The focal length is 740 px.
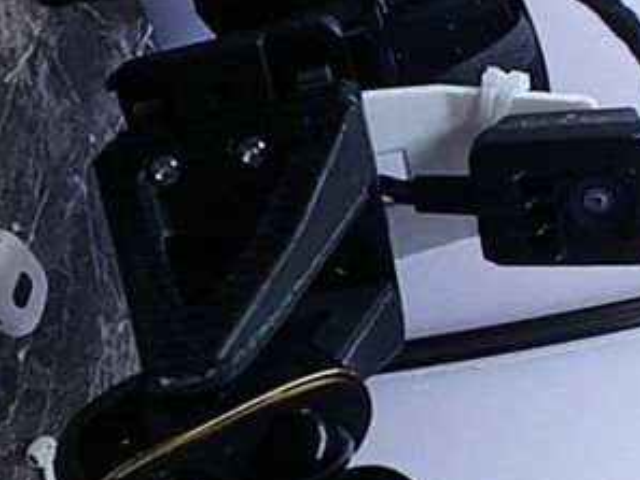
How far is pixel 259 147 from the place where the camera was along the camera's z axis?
16.5cm

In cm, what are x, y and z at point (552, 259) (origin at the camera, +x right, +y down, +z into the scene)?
(5.9, 0.6, 18.1)

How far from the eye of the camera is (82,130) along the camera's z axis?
478 millimetres

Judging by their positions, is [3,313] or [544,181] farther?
[3,313]

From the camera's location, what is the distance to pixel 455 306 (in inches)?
37.42

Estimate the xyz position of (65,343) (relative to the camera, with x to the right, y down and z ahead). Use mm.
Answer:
(-149, 63, 417)

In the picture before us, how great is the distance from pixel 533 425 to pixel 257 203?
0.780 meters

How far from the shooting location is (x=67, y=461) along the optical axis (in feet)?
0.379

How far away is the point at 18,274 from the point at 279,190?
240 millimetres

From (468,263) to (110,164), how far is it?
0.770m

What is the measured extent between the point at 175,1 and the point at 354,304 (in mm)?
538

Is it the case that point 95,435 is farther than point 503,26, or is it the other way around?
point 503,26

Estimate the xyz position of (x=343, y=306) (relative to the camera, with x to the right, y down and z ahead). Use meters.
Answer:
(0.006, 0.016, 0.179)

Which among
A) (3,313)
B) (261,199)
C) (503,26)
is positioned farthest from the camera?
(3,313)

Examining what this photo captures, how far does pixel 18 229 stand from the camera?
387mm

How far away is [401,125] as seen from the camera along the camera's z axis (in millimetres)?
201

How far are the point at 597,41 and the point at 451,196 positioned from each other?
0.587 m

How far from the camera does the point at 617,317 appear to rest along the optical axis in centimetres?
92.3

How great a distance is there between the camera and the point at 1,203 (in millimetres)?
373

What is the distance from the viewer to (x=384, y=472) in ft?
0.412

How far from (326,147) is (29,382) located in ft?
0.938

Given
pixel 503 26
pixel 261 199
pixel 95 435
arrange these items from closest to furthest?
pixel 95 435 < pixel 261 199 < pixel 503 26

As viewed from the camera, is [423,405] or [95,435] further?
[423,405]
